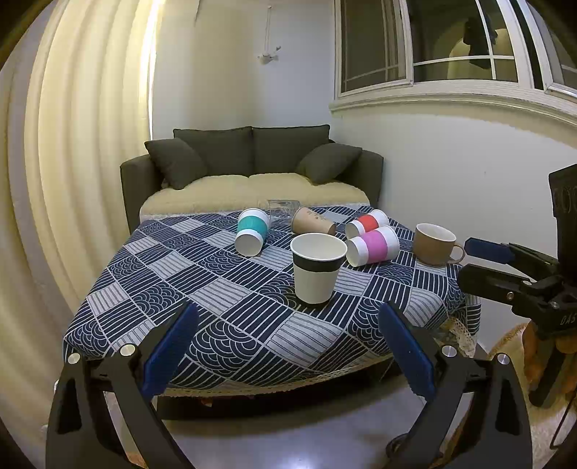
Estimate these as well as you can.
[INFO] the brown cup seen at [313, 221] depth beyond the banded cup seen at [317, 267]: 22 cm
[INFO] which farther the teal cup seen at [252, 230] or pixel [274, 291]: the teal cup seen at [252, 230]
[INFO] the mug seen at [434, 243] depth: 39 cm
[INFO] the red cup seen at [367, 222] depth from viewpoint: 48 cm
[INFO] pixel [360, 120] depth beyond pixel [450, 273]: 83 cm
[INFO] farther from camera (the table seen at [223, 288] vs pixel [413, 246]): pixel [413, 246]
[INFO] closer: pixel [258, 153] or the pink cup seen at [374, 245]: the pink cup seen at [374, 245]
